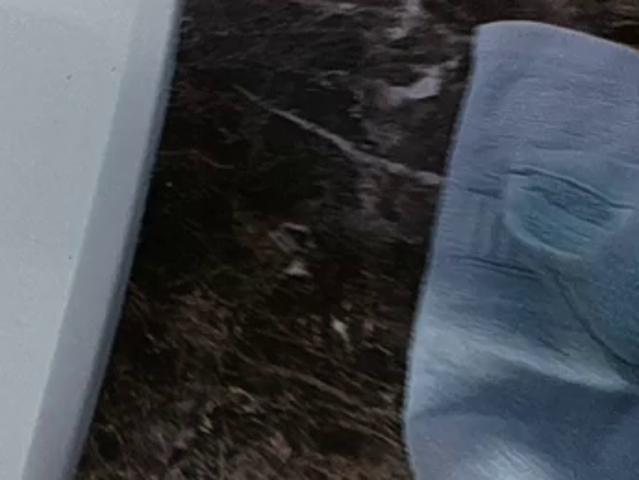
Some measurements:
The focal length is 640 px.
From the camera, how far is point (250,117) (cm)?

It's about 18.6 cm away.

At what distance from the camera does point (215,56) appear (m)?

The camera is 0.189 m from point (215,56).

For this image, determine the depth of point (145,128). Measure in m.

It's roughly 0.107 m from the lens.

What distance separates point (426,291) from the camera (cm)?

17.3 cm from the camera.

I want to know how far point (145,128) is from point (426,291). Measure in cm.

9.5 cm or so.

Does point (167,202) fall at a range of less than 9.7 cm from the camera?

Nope.

